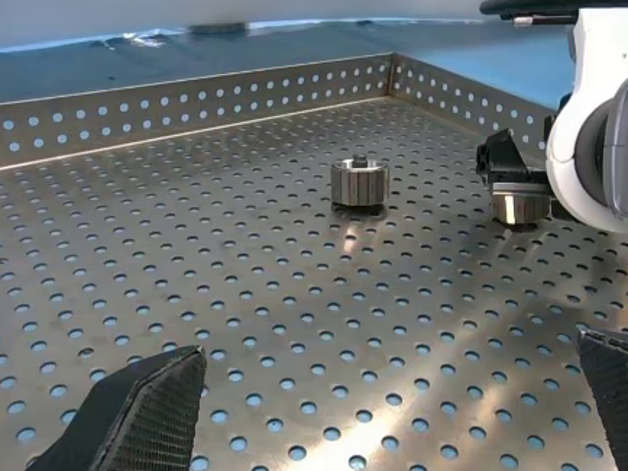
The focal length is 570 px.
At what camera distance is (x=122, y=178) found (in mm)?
383

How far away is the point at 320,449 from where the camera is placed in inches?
8.13

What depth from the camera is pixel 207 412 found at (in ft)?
0.72

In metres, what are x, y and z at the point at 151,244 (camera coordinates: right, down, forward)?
(-0.089, 0.005, 0.319)

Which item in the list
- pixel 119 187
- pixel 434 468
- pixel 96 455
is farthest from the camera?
pixel 119 187

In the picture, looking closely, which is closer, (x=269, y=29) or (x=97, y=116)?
(x=97, y=116)

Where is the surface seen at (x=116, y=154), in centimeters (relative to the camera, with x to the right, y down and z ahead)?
(-14.0, -5.7, 41.6)

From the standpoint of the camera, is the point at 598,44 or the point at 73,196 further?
the point at 73,196

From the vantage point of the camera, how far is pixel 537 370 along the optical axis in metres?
0.25

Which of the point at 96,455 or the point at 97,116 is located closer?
the point at 96,455

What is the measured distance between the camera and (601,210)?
242 mm

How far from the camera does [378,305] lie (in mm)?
284

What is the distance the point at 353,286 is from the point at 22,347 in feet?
0.51

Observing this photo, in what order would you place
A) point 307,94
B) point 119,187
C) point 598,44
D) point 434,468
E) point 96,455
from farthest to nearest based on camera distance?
point 307,94, point 119,187, point 598,44, point 434,468, point 96,455

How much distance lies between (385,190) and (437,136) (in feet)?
0.48

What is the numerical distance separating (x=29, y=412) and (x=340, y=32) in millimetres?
613

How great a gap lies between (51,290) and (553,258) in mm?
273

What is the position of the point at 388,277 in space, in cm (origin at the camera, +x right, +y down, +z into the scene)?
(4.0, 2.3, 30.5)

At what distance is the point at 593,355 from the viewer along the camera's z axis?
9.9 centimetres

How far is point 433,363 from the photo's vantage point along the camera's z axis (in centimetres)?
25.0

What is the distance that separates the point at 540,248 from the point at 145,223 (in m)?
0.23

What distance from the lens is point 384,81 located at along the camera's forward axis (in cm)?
55.2

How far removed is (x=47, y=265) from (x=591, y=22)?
27.8 centimetres
